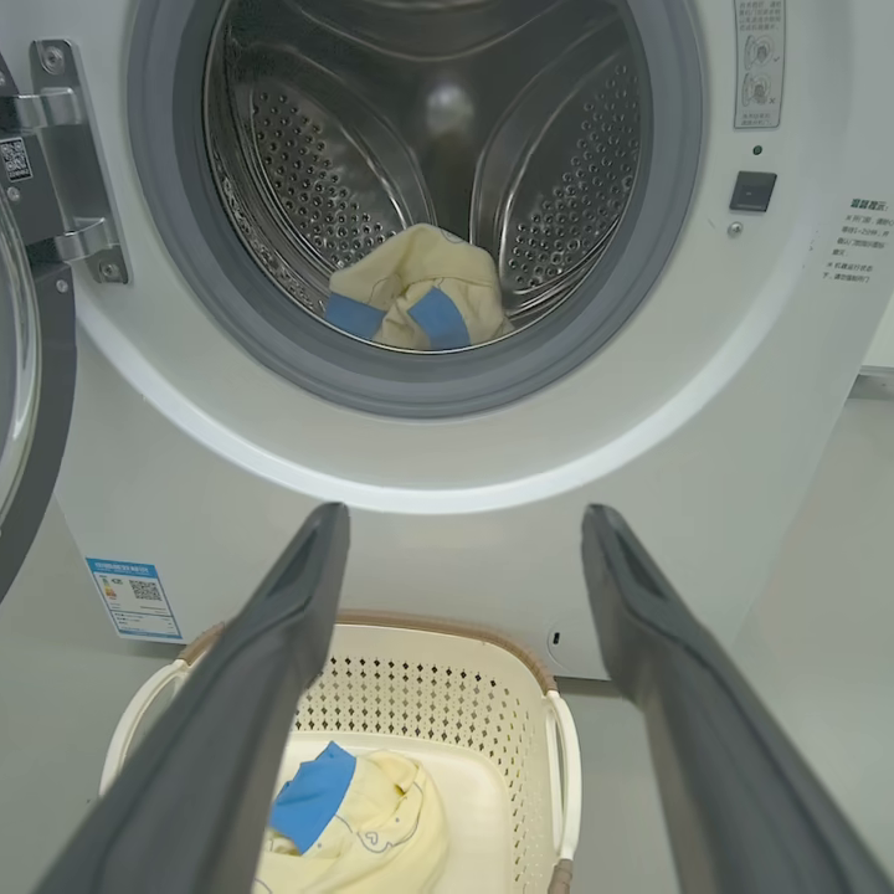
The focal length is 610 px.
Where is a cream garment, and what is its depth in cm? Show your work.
Pixel: (416, 299)
Opposite edges: (330, 287), (498, 287)
Size in the image = 498 − 330 = 168 px
Actual size ≈ 13.8 cm
Depth = focal length × actual size / size in the image = 610 × 13.8 / 168 = 50.1 cm
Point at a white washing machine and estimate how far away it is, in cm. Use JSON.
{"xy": [101, 140], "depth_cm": 35.8}
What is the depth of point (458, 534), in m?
0.49
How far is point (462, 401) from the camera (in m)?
0.44
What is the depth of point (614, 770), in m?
0.55
